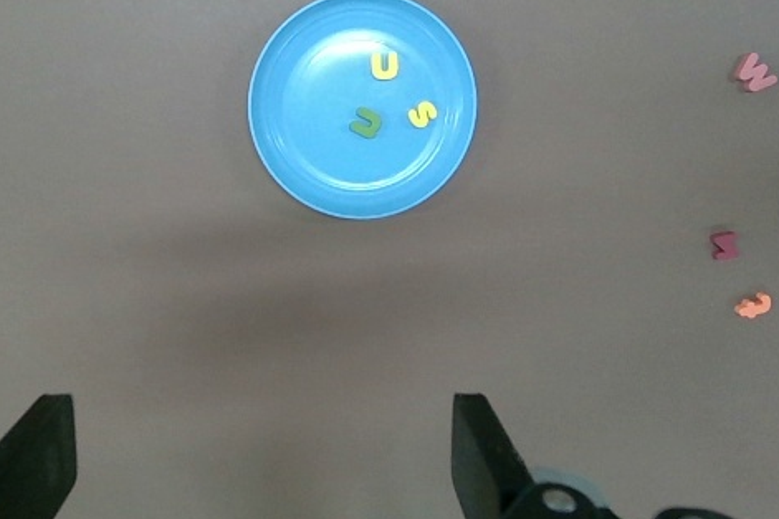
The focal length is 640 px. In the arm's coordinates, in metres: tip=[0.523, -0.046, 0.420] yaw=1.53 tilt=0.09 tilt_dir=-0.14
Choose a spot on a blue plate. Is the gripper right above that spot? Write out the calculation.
Blue plate: at (320, 162)
Where the gripper would land: (299, 151)
Error right in the picture ~ 0.018 m
Error up in the picture ~ -0.010 m
Picture right, in the arm's axes = (cos(yaw), sin(yaw)) = (cos(1.53), sin(1.53)) = (0.041, 0.999)
Picture up, in the arm's axes = (-sin(yaw), cos(yaw)) = (-0.999, 0.041)
Move = error right * picture right + error up * picture up = 0.018 * (0.041, 0.999) + (-0.010) * (-0.999, 0.041) = (0.011, 0.018) m
Target = tip + move = (0.523, -0.046) + (0.011, 0.018) = (0.534, -0.028) m
Length of the move = sqrt(0.011**2 + 0.018**2) = 0.021 m
Lined up (within 0.02 m)? 0.021 >= 0.02, so no
